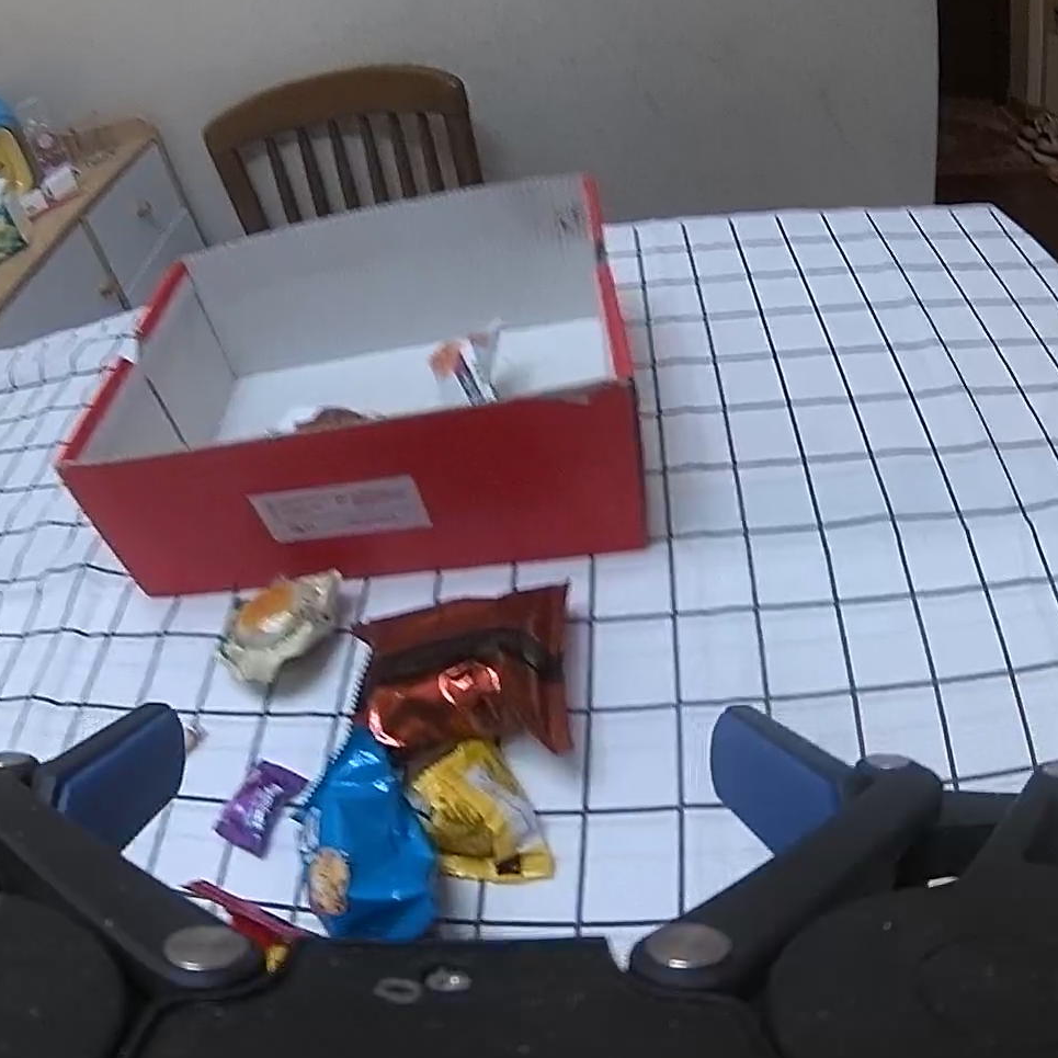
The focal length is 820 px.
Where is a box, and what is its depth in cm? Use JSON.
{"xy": [179, 461], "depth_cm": 35.2}
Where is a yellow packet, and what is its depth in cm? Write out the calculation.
Position in the image: (482, 827)
Opposite edges: (432, 841), (527, 800)
Apparent span = √((527 − 432)² + (841 − 800)²) = 103 px
True span ≈ 3.8 cm
Depth = focal length × true span ÷ apparent span = 820 × 3.8 ÷ 103 = 30.3 cm
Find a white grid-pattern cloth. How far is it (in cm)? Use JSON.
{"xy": [946, 530], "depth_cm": 34.6}
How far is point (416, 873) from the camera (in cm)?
26.1
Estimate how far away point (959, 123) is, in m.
2.17
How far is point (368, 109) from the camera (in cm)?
108.9
